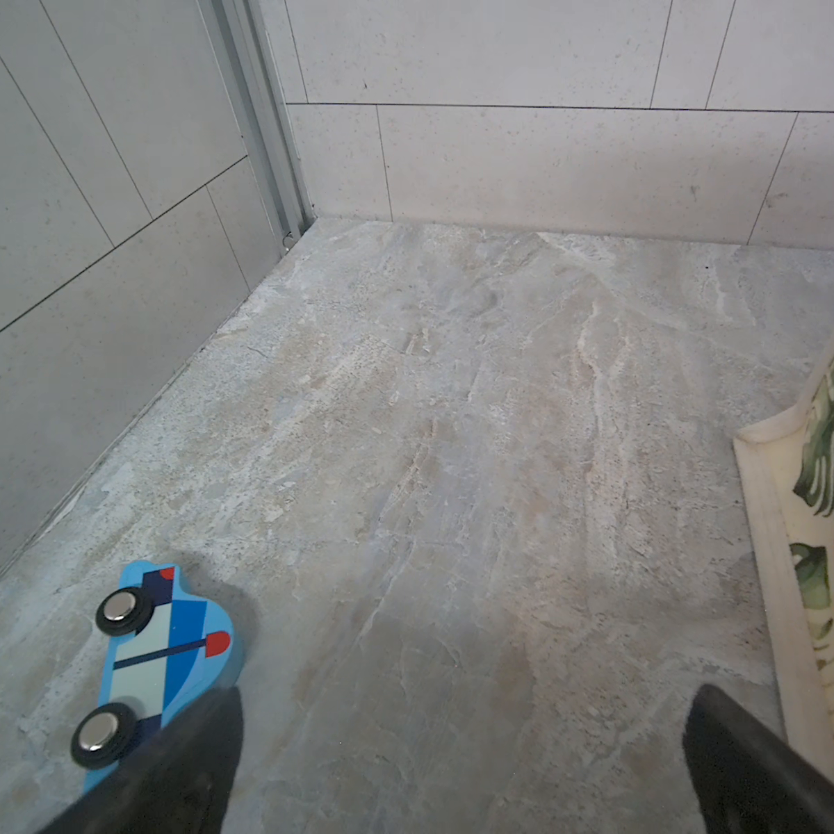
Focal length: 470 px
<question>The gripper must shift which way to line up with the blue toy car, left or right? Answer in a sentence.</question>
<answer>The side of the gripper that the blue toy car is on is the left.</answer>
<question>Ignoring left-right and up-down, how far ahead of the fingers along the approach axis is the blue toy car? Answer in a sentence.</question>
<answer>In the pointing direction, the distance still to close between the jaws and the blue toy car is 4.8 centimeters.</answer>
